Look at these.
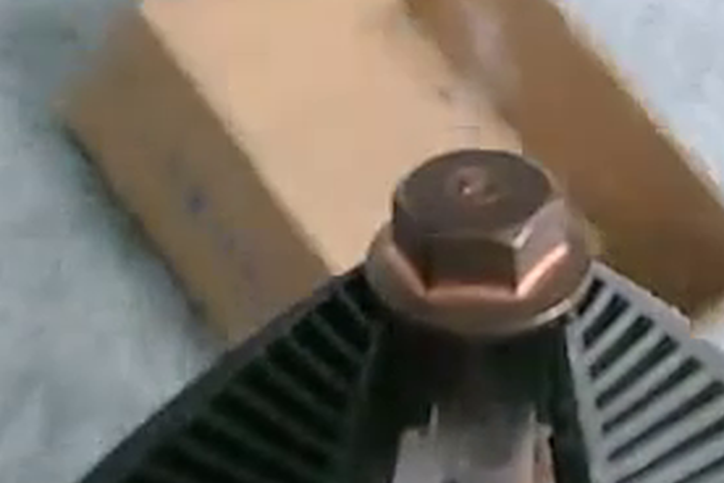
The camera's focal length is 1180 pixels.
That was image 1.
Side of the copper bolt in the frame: right.
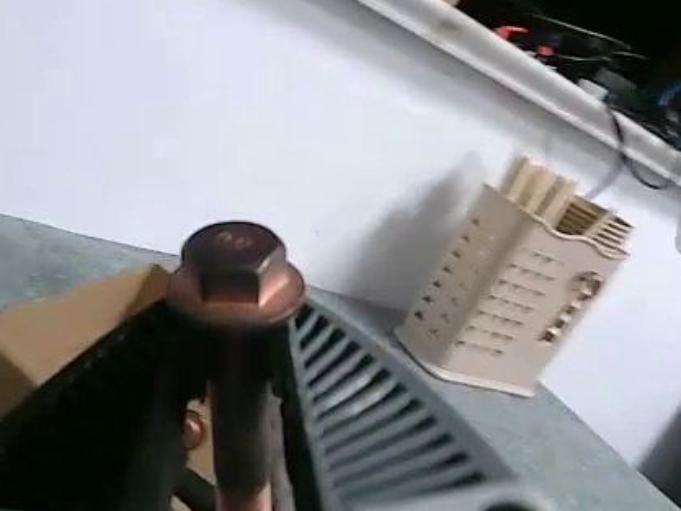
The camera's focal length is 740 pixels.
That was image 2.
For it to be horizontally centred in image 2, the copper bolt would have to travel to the right.
